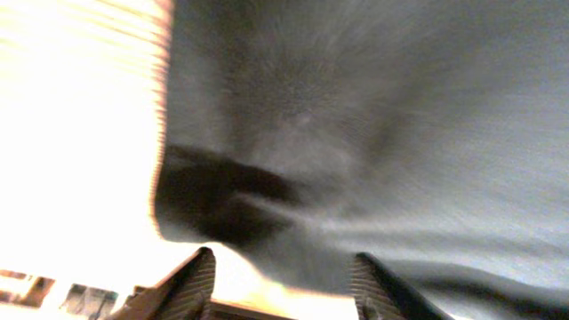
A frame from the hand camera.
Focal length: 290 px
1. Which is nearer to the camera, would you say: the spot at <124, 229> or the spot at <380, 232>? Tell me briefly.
The spot at <380, 232> is the nearer one.
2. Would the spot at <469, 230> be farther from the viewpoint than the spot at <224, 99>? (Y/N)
Y
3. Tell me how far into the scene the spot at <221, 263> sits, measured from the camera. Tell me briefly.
The camera is 0.176 metres from the spot at <221, 263>.
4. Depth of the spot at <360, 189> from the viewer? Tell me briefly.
Close to 0.099 metres.
